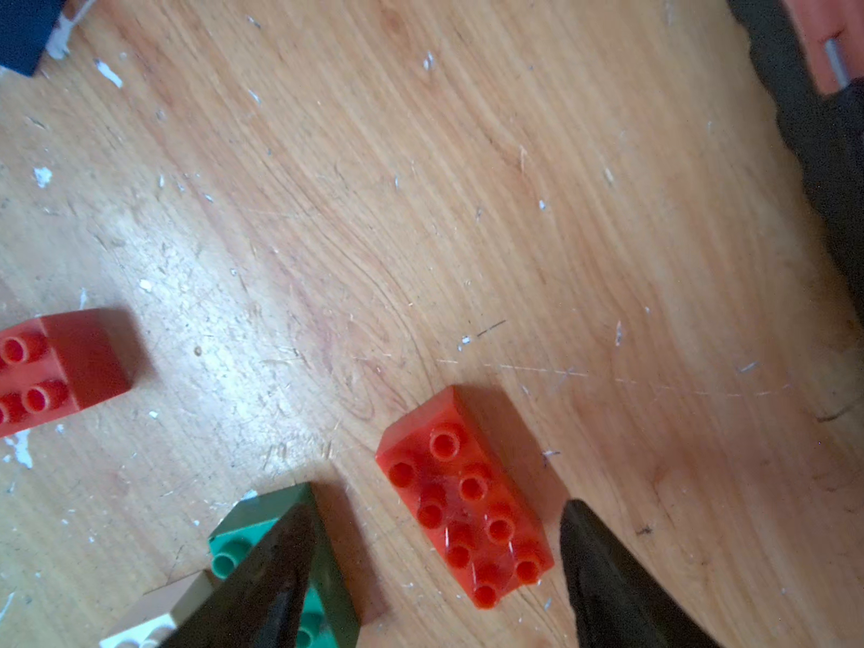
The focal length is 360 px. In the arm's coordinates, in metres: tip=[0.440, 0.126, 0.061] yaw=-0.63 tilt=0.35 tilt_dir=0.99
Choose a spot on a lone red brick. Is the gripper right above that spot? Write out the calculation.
Lone red brick: pixel (465, 498)
Going straight down, the gripper lands at: (442, 472)
Gap right in the image ≈ 0.008 m
Gap up in the image ≈ -0.007 m
Image right, in the arm's axes = (cos(yaw), sin(yaw)) = (cos(-0.63), sin(-0.63)) = (0.808, -0.589)
Image up, in the arm's axes = (-sin(yaw), cos(yaw)) = (0.589, 0.808)
Move = gap right · image right + gap up · image up = 0.008 · (0.808, -0.589) + (-0.007) · (0.589, 0.808) = (0.002, -0.010) m
Target = tip + move = (0.440, 0.126) + (0.002, -0.010) = (0.442, 0.116) m
Distance to move = √(0.002² + (-0.010)²) = 0.010 m
Lined up (within 0.02 m)? 0.010 < 0.02, so yes
